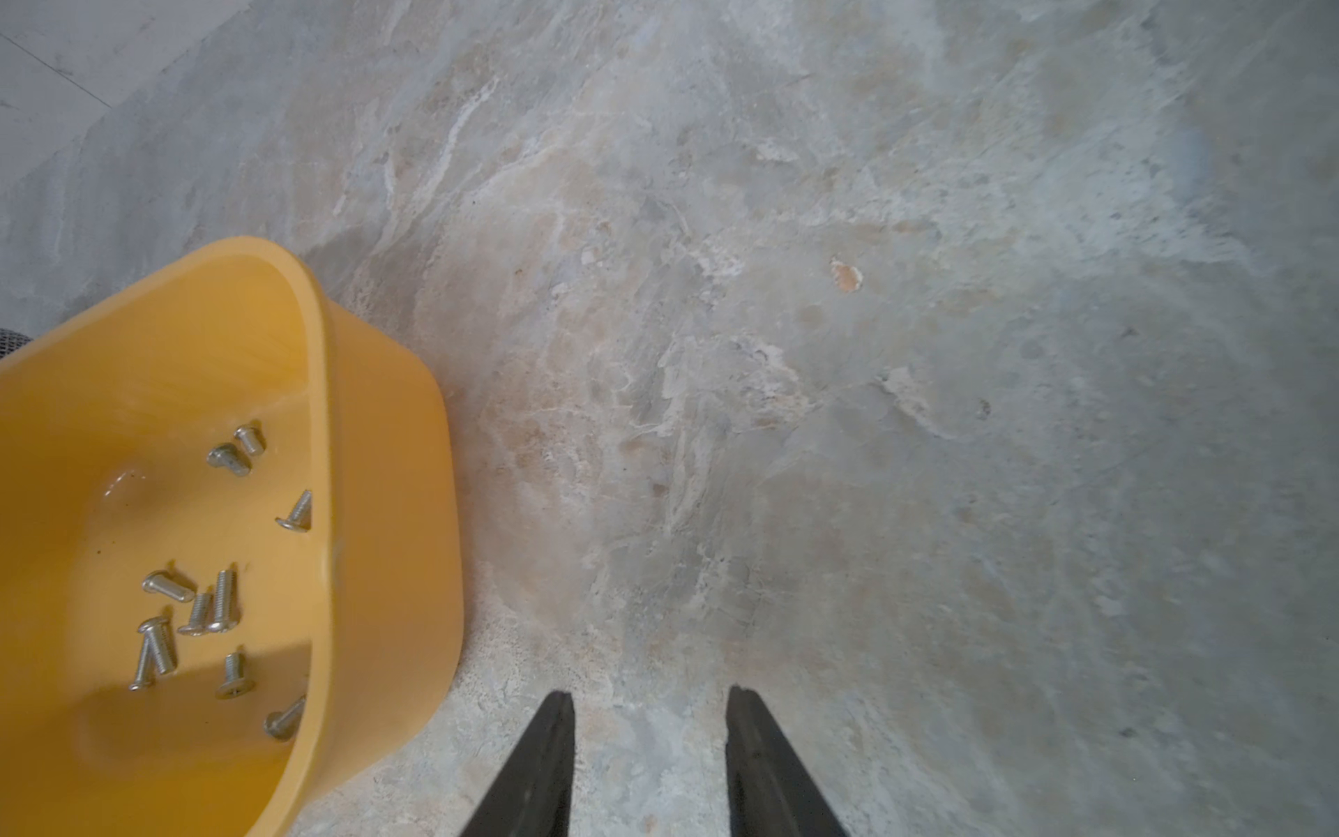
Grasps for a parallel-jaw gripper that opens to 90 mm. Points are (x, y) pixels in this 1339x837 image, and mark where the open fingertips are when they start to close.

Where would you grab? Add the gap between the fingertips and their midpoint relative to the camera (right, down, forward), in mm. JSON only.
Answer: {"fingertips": [[137, 640], [205, 668]], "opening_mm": 53, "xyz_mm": [-222, 90, 217]}

